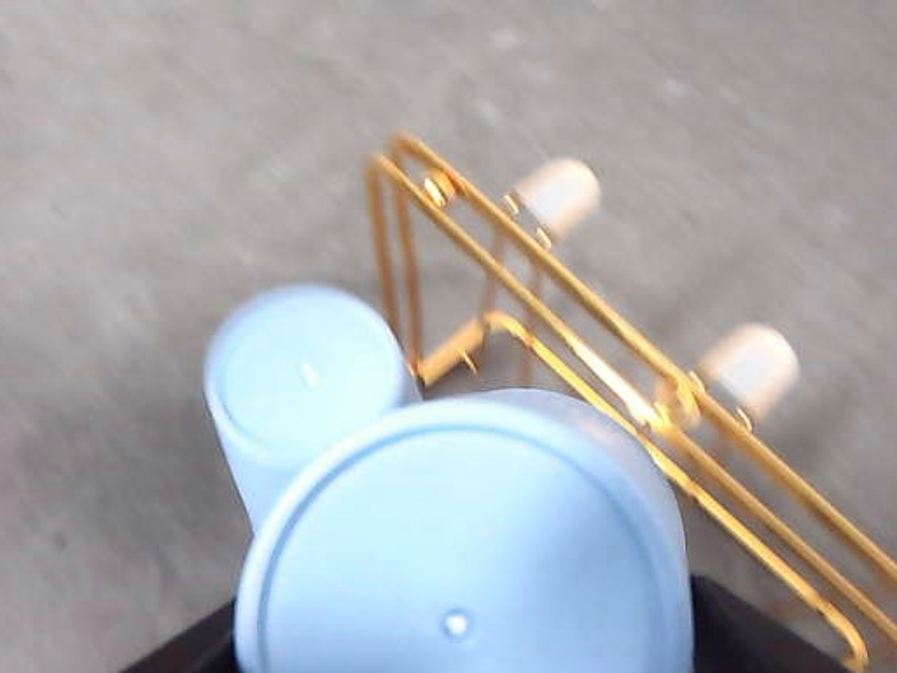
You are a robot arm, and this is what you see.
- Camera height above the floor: 35.4 cm
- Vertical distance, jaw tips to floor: 22.8 cm
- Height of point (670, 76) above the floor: 0.0 cm
